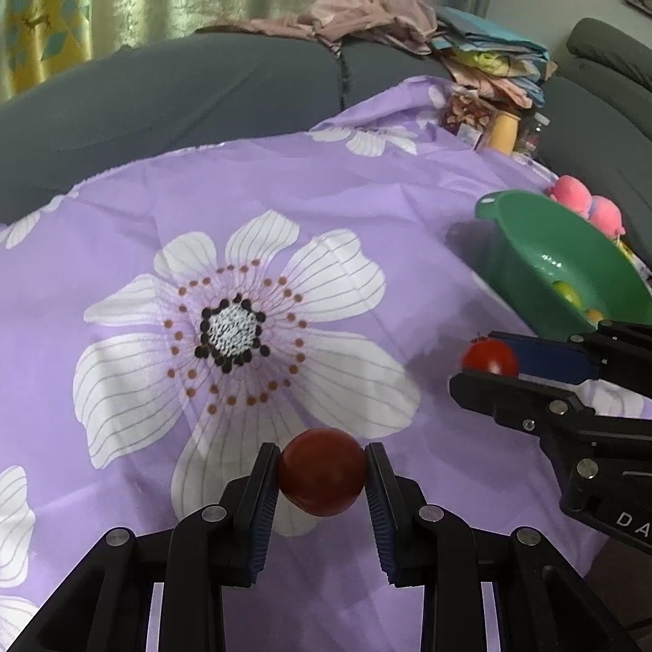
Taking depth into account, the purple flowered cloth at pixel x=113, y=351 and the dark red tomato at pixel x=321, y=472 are 15.8 cm apart.
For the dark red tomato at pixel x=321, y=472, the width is 2.9 cm.
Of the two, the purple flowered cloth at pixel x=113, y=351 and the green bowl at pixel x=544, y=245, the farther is the green bowl.
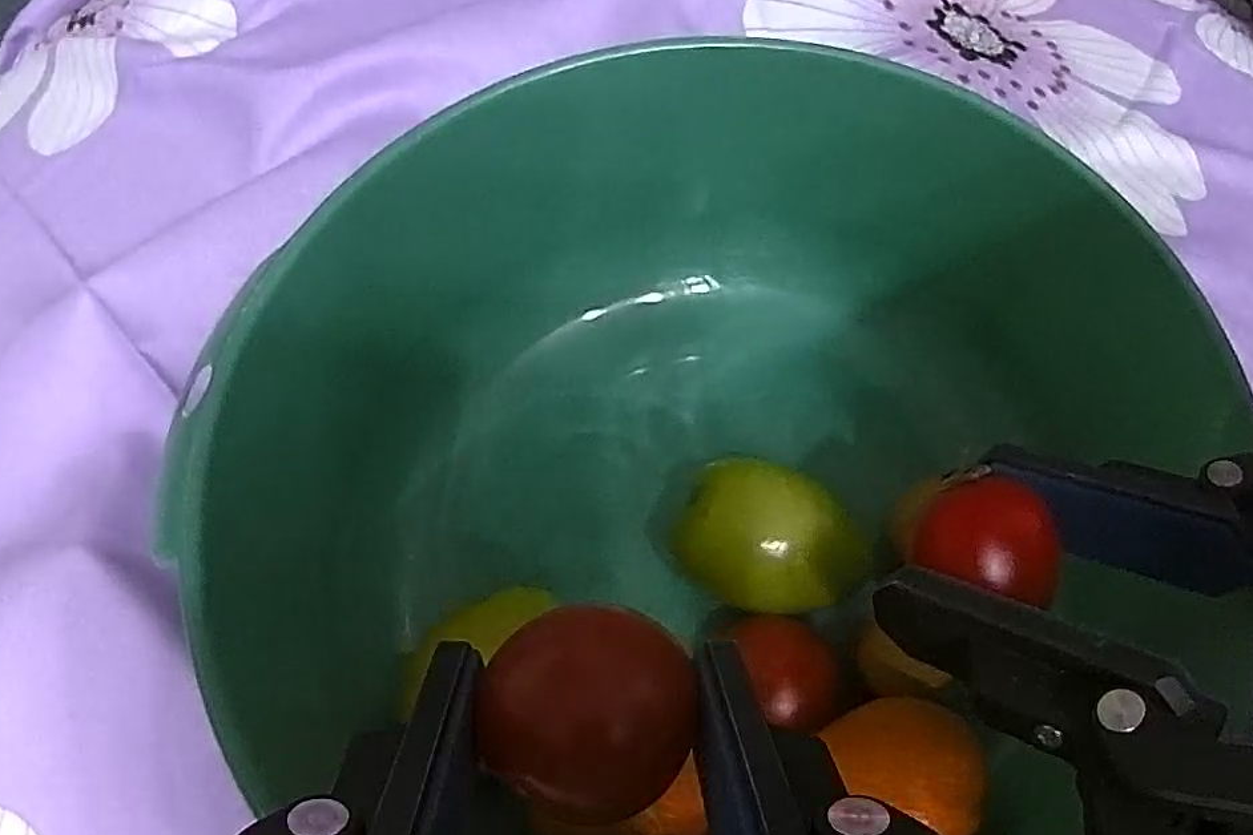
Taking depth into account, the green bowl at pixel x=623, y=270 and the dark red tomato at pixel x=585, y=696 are 13.5 cm apart.
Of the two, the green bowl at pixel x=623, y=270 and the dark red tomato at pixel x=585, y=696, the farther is the green bowl.
